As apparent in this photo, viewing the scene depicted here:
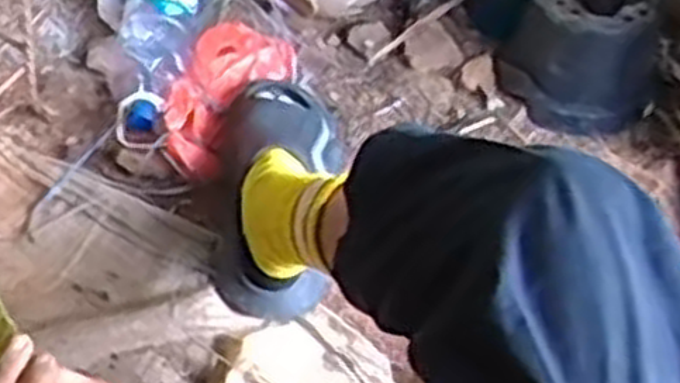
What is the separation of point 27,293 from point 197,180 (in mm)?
218

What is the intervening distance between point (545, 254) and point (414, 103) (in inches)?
25.97

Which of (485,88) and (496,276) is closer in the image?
(496,276)

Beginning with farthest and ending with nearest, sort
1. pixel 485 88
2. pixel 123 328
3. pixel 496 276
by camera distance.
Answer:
pixel 485 88 → pixel 123 328 → pixel 496 276

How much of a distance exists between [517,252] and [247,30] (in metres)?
0.691

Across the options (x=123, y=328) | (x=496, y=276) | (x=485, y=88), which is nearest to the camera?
(x=496, y=276)

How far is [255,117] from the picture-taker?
43.71 inches

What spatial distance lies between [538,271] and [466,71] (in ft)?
2.279

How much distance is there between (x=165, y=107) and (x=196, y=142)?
5.1cm

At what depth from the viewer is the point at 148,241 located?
1.041 metres

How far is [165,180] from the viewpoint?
1.092m

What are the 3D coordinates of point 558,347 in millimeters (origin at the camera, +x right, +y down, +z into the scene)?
(112, 82, 549)

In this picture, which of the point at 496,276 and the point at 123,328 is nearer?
the point at 496,276

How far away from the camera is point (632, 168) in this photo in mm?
1170

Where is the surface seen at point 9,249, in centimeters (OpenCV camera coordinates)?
(-33.7, 5.8, 100.5)

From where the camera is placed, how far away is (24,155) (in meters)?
1.090

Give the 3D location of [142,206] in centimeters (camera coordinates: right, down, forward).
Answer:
(-20.8, 1.5, 106.3)

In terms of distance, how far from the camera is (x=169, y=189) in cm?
108.1

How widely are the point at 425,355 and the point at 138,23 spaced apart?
70.4 centimetres

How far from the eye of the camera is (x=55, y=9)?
4.078 feet

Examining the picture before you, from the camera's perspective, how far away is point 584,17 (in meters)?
1.143

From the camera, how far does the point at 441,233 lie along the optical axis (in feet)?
1.996
